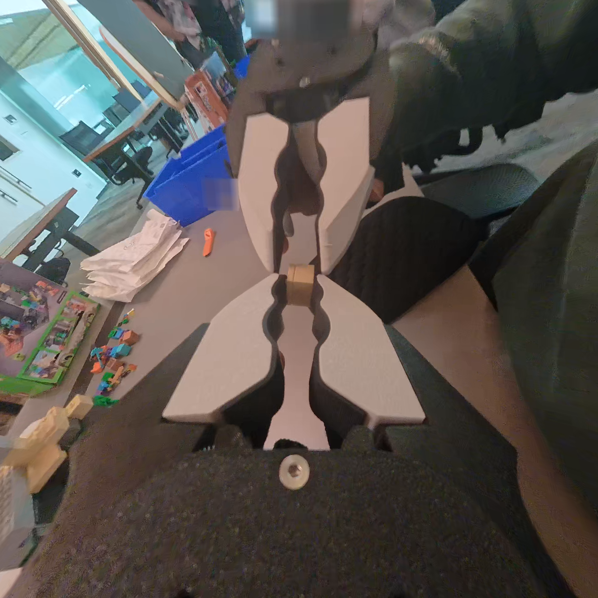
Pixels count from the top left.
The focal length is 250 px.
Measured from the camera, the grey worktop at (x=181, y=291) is 44.7 cm away.
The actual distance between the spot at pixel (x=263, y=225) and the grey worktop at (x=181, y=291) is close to 37.4 cm.
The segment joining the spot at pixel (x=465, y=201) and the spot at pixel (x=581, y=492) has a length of 30.6 cm.
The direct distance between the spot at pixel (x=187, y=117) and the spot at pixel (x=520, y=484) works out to 115.6 cm.
